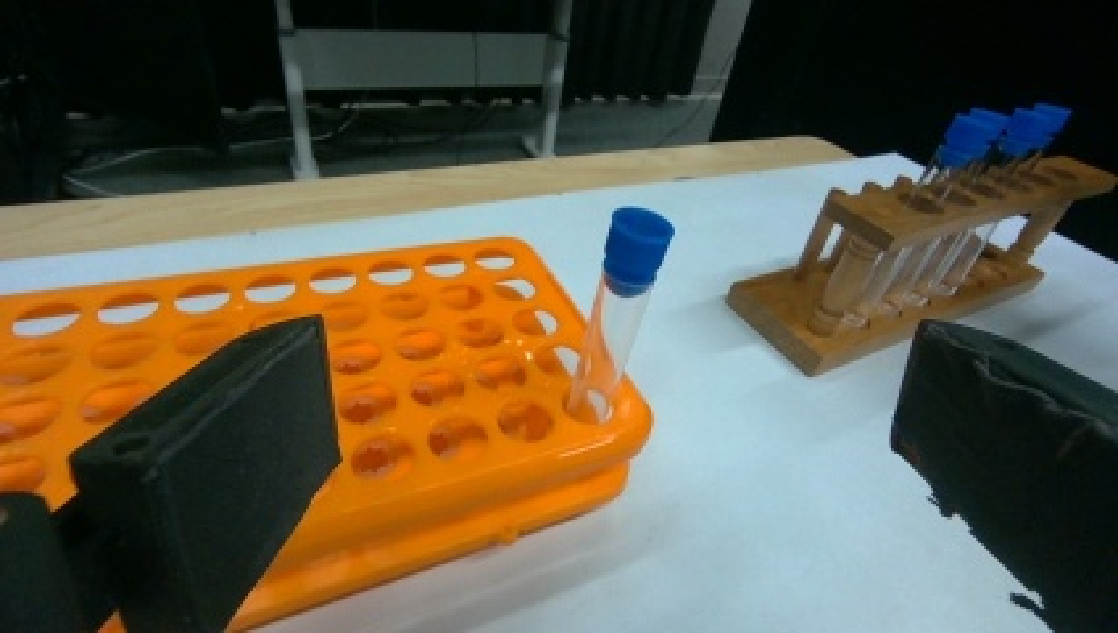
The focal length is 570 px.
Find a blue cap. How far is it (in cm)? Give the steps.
Pixel: (639, 241)
Edges: (616, 292), (648, 211)
Span in pixels = √((648 − 616)² + (292 − 211)²) = 87 px
Physical span ≈ 2.3 cm
Distance from the camera = focal length × physical span / span in pixels = 570 × 2.3 / 87 = 15.1 cm
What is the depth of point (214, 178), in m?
1.591
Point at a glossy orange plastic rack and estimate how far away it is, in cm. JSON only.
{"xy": [470, 468], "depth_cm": 16.7}
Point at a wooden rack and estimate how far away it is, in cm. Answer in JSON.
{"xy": [797, 301], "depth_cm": 32.1}
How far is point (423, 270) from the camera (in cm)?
23.9
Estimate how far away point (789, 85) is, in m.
1.320
